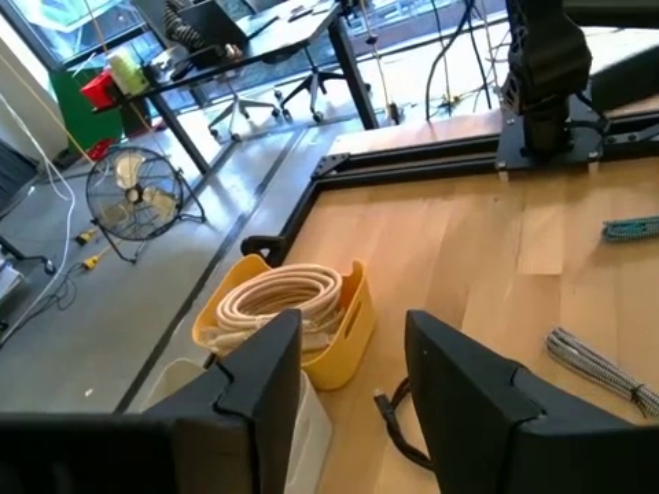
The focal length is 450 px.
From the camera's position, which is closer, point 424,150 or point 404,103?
point 424,150

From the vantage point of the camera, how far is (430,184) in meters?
0.69

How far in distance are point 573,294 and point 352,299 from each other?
229 mm

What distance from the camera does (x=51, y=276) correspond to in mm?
3019

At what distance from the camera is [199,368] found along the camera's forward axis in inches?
19.93

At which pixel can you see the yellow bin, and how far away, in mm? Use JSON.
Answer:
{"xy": [342, 353], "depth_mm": 464}

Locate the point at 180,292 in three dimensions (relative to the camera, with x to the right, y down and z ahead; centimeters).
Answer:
(-76.9, 23.7, 225.4)

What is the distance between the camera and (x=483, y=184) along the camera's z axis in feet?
2.13

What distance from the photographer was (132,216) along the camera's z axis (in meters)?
2.63

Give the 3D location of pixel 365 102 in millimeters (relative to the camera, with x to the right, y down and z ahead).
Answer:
(186, -750, 2320)

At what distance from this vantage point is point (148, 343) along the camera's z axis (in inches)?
80.68

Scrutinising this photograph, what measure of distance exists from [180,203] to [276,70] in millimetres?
1571

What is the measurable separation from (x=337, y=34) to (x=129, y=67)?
3.667ft

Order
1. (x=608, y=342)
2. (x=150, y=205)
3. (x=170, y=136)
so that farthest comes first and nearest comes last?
(x=170, y=136)
(x=150, y=205)
(x=608, y=342)

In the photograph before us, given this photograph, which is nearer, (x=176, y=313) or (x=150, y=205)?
(x=176, y=313)

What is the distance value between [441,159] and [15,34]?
5225 millimetres

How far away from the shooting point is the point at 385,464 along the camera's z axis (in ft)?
1.36

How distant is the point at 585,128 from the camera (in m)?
0.59
